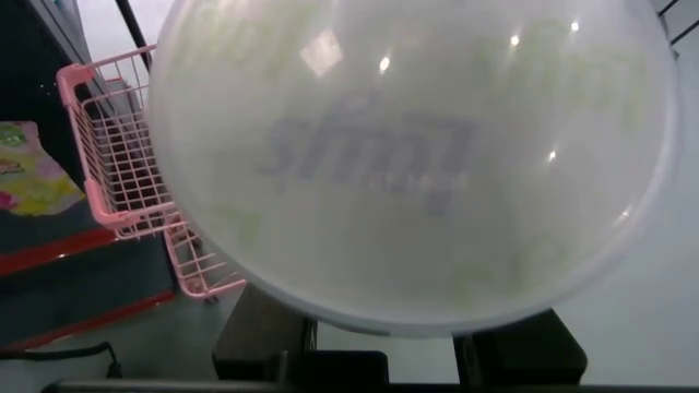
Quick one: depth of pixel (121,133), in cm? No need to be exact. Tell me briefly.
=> The camera sees pixel (121,133) at a depth of 70 cm.
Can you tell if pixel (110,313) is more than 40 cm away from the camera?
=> yes
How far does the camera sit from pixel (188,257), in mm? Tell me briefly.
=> Pixel (188,257) lies at roughly 1153 mm from the camera.
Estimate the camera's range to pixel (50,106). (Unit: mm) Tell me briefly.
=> Pixel (50,106) sits 597 mm from the camera.
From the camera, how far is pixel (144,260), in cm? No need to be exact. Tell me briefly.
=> The camera sees pixel (144,260) at a depth of 107 cm.
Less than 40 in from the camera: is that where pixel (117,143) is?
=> yes
